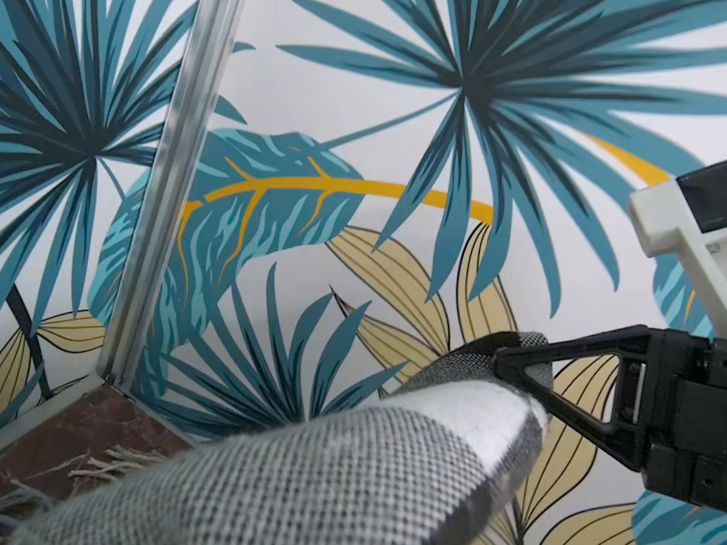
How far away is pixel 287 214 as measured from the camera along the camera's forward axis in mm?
484

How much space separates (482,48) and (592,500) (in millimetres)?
428

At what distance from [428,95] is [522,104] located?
0.267 ft

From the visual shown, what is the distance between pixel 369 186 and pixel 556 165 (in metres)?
0.168

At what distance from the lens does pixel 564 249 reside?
440mm

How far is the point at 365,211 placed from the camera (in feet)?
1.532

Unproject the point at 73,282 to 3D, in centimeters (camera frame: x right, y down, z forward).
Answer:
(-30.9, 1.0, 42.5)

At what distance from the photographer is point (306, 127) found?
18.13 inches

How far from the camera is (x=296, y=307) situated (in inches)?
19.90

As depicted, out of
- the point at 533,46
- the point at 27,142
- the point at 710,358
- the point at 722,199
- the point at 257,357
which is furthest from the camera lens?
the point at 257,357

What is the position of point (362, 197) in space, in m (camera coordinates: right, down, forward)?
(-0.004, -0.073, 0.464)

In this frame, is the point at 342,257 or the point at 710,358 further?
the point at 342,257

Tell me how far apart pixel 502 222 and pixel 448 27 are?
173mm

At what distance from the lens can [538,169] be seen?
42.9 cm

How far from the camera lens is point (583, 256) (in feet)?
1.438

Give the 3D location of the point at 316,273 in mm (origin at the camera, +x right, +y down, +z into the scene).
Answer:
(-55, 1, 492)

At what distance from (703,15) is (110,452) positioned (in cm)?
63.9

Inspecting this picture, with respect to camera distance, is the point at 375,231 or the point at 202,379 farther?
the point at 202,379

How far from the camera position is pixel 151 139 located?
1.474 ft

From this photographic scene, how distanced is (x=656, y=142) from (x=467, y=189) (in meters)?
0.148

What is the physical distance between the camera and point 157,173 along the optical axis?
0.469m

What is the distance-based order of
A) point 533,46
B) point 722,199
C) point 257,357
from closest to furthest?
point 722,199 → point 533,46 → point 257,357

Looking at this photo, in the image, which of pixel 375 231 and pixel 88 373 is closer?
pixel 375 231
